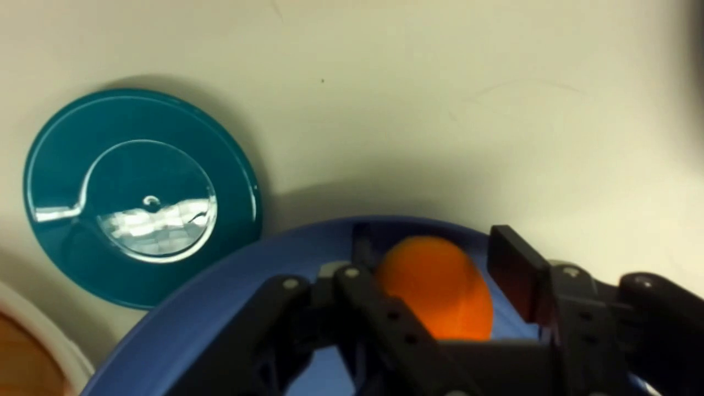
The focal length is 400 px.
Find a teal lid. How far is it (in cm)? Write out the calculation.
Pixel: (138, 181)
Opposite edges: (44, 250), (225, 130)
Apparent size = sqrt((225 - 44)^2 + (250 - 130)^2) = 217 px
Real size: about 9.8 cm
Distance = focal length * real size / apparent size = 400 * 9.8 / 217 = 18.1 cm
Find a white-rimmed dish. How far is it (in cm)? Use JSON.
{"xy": [55, 341], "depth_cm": 17.8}
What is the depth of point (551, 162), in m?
0.188
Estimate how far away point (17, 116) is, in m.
0.178
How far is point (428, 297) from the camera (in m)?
0.142
